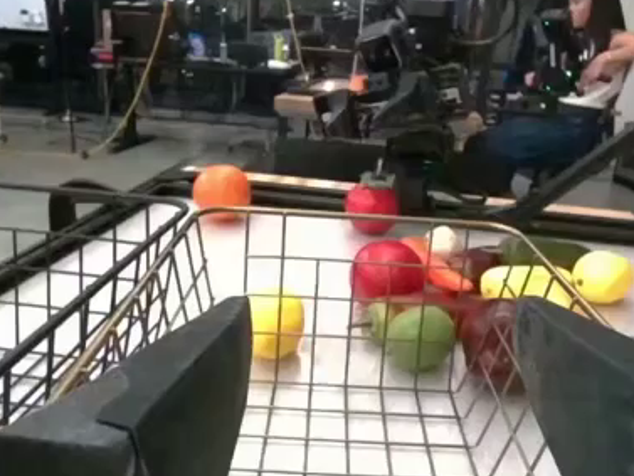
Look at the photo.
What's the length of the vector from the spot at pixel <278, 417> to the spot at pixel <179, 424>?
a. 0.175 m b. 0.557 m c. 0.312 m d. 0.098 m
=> c
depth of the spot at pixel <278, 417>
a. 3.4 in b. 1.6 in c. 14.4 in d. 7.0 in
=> c
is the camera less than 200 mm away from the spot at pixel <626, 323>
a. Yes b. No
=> b
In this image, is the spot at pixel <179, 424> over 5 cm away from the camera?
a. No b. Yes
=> b
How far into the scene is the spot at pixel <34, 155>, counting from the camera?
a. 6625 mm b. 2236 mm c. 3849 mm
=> c
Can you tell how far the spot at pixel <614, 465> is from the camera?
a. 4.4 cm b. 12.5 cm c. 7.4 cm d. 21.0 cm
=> c
